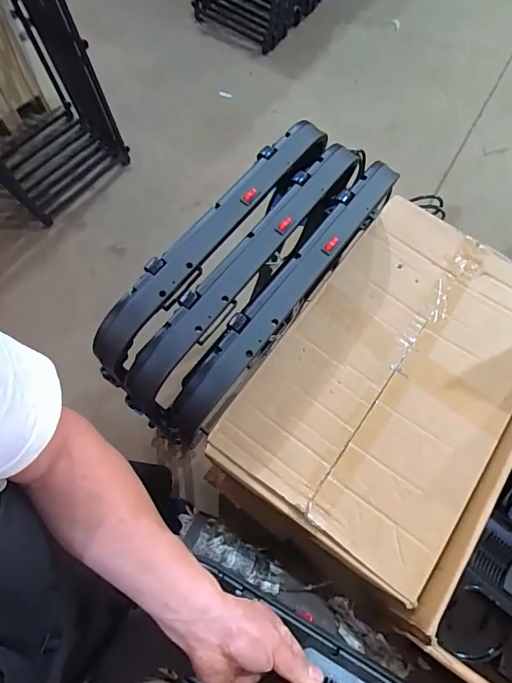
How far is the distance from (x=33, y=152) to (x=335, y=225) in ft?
6.965

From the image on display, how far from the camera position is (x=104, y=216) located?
191.4 centimetres

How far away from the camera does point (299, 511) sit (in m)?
0.551

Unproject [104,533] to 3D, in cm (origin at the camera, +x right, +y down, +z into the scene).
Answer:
(-15.4, 19.5, 42.7)

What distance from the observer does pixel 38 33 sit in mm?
1841

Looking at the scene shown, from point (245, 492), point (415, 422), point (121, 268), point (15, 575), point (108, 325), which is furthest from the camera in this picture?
point (121, 268)

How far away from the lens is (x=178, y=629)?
1.386 ft

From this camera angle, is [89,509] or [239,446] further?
[239,446]

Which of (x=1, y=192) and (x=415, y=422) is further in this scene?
(x=1, y=192)

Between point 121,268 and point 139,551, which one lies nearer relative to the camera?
point 139,551

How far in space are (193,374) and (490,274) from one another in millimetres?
518

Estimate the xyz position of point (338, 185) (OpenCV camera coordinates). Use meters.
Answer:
(0.115, -0.218, 0.588)

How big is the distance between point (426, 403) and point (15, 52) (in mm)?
2295

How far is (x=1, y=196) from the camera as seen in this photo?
1.844 metres

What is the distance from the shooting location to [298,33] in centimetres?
232.0

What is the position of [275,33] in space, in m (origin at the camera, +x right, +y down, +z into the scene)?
(0.109, -1.711, 2.344)

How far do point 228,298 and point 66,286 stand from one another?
4.866 ft

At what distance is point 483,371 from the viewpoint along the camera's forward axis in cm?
63.1

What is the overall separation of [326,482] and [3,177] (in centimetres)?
178.5

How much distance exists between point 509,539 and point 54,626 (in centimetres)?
62.3

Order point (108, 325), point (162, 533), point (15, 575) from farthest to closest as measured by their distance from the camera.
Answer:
1. point (108, 325)
2. point (162, 533)
3. point (15, 575)

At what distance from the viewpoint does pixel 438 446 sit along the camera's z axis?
1.959 feet

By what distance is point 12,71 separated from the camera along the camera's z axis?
1912 millimetres
